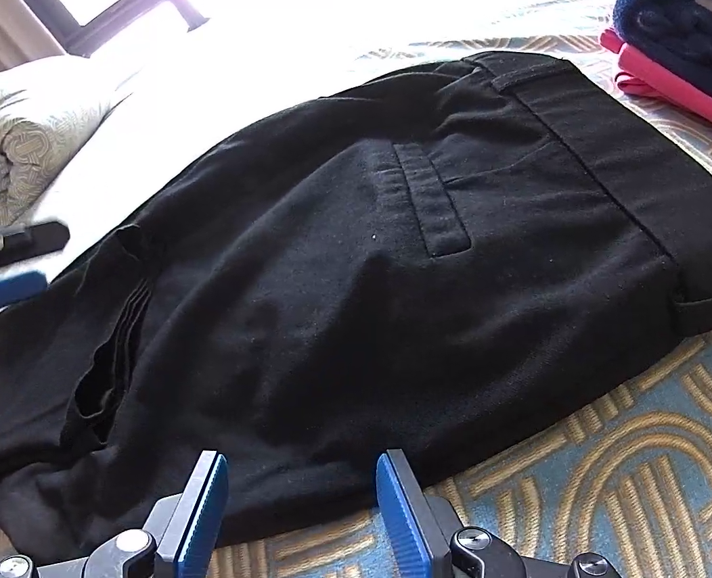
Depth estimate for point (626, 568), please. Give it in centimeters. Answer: 8.4 cm.
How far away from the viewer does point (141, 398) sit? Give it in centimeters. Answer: 18.0 cm.
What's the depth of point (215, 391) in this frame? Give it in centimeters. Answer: 17.0 cm.
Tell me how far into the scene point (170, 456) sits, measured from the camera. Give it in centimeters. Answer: 15.8 cm.
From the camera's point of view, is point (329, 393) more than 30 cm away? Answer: No.
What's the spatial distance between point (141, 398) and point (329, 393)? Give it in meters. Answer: 0.102 m.
